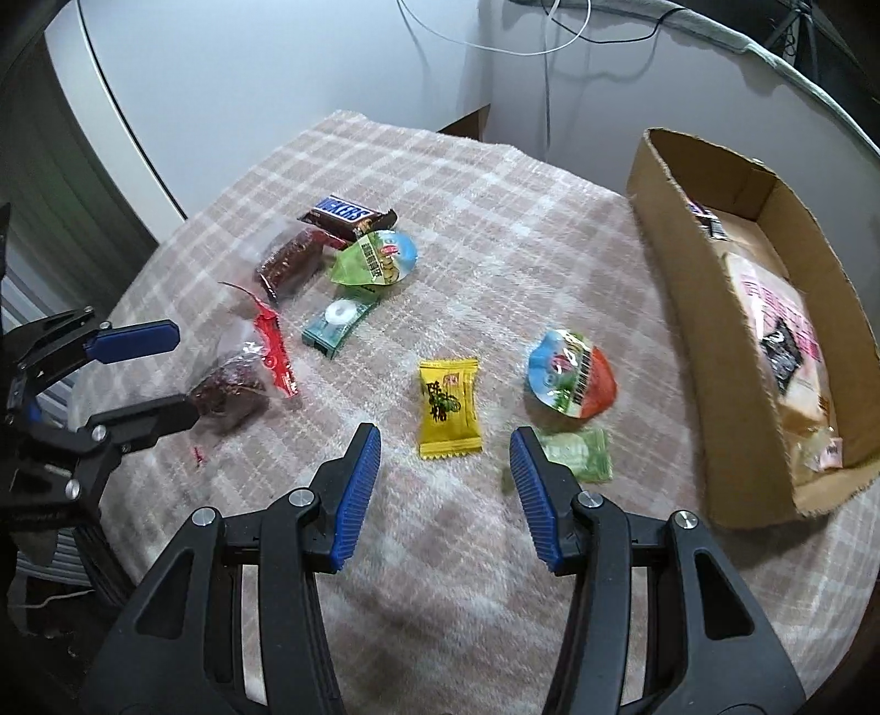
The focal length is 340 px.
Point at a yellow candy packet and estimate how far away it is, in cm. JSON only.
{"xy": [450, 430], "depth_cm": 14.3}
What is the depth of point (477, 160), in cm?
24.1
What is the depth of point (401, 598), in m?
0.11
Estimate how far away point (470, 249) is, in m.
0.20
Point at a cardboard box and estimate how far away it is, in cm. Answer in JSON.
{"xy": [729, 351], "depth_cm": 10.5}
